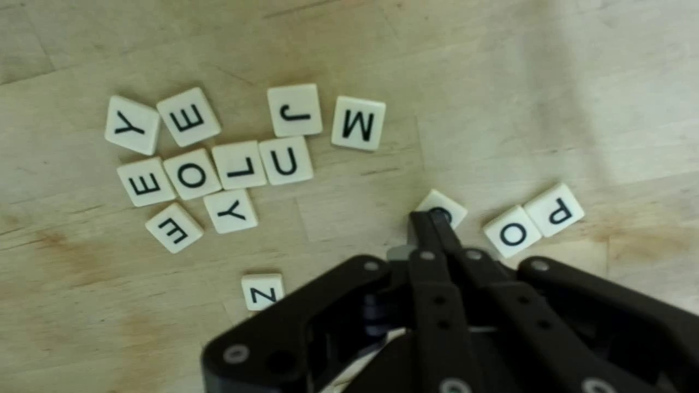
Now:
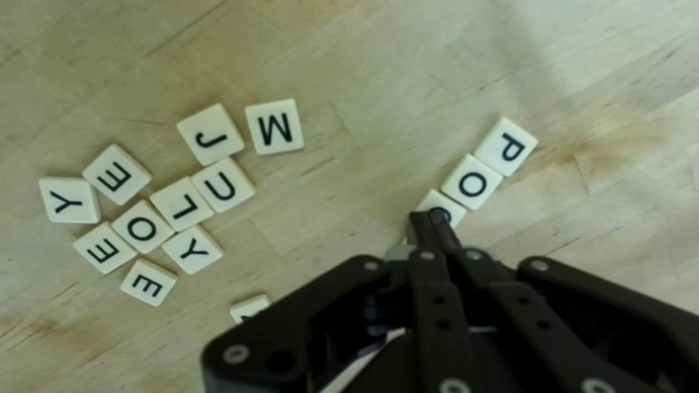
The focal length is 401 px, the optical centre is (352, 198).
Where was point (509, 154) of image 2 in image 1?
[555, 217]
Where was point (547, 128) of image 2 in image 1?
[595, 205]
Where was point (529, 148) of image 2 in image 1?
[575, 218]
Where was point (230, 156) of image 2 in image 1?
[304, 136]
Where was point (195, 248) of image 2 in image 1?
[235, 210]
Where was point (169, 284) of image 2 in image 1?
[195, 236]
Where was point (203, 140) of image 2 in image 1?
[287, 112]
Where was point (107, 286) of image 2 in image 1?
[131, 218]
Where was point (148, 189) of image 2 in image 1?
[212, 140]
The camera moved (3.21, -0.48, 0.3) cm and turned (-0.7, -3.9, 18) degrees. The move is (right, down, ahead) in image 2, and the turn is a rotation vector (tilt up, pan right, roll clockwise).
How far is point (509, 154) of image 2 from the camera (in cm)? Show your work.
Match in image 1: (555, 217)
Lens distortion: small
With the camera's turn undone = (555, 217) rotated by (0.7, 3.9, -18) degrees = (585, 142)
Disparity in x = 585 − 509 = 76 px
Pixels from centre = 585 − 352 = 233 px
Depth = (focal length × move right − pixels from centre × move ahead) / disparity = (401 × 3.21 − 233 × 0.3) / 76 = (1287.21 − 69.9) / 76 = 1217.31 / 76 = 16.0 cm
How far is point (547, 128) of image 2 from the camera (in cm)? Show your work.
Match in image 1: (595, 205)
Lens distortion: small
With the camera's turn undone = (595, 205) rotated by (0.7, 3.9, -18) degrees = (623, 117)
Disparity in x = 623 − 547 = 76 px
Pixels from centre = 623 − 352 = 271 px
Depth = (focal length × move right − pixels from centre × move ahead) / disparity = (401 × 3.21 − 271 × 0.3) / 76 = (1287.21 − 81.3) / 76 = 1205.91 / 76 = 15.9 cm
